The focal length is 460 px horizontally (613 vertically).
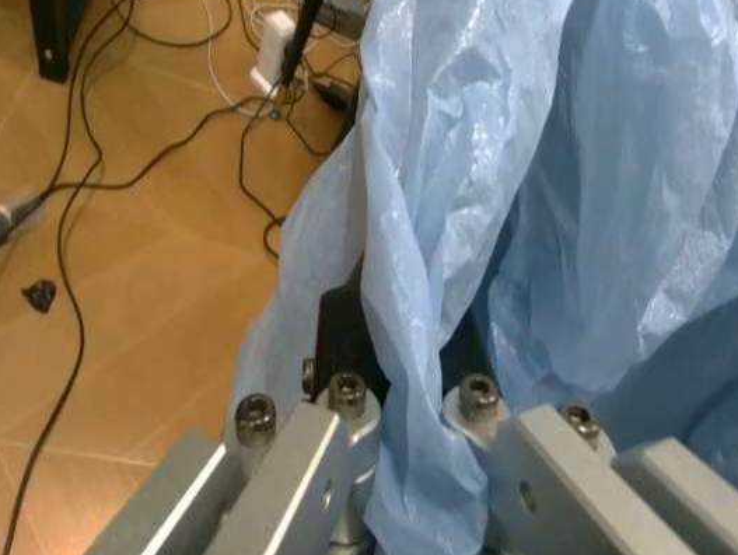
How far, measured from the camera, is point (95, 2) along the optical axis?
3.985ft

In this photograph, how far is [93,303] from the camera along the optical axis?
858 millimetres

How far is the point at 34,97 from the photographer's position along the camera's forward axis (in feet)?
3.31

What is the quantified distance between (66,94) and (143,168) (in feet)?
0.77

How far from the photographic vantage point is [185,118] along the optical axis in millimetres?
1156

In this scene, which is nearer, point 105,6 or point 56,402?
point 56,402

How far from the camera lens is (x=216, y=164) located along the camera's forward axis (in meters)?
1.12

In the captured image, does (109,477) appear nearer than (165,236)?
Yes

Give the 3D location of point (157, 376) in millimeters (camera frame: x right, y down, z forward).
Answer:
(-402, 141, 847)

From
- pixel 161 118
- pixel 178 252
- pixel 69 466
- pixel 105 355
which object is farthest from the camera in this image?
pixel 161 118

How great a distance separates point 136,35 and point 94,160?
372 millimetres

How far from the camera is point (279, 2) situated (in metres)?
1.53

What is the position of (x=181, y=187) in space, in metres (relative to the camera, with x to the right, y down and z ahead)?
(-0.443, -0.160, 1.056)

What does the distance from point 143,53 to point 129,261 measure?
51.7 centimetres

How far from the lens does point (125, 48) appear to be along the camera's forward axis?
1180 mm

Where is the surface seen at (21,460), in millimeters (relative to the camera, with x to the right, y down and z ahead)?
(-560, 221, 706)

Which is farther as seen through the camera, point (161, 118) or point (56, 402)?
point (161, 118)

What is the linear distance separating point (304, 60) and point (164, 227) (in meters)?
0.68

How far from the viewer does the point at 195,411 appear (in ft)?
2.77

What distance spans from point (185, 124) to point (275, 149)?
0.23 metres

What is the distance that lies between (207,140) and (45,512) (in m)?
0.71

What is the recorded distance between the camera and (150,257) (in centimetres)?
94.8

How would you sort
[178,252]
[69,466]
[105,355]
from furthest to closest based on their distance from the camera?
[178,252]
[105,355]
[69,466]
